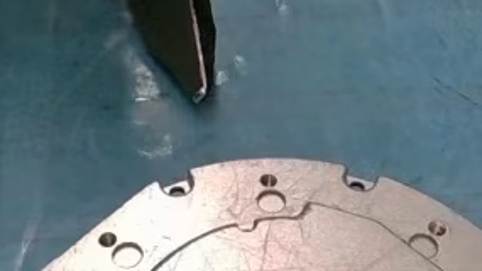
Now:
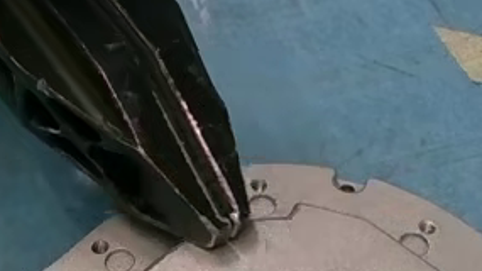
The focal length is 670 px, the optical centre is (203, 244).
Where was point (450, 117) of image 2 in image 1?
out of view
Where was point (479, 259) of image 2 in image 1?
moved
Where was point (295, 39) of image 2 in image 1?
[372, 48]
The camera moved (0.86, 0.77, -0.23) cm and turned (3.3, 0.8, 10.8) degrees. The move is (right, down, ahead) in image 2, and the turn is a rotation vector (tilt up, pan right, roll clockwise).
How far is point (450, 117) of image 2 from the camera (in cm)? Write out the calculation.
Same point in image 1: out of view, so can't triangulate
Depth ≈ 17.9 cm
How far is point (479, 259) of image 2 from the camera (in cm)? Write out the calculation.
Same point in image 1: it moved, so can't triangulate
Depth ≈ 10.9 cm
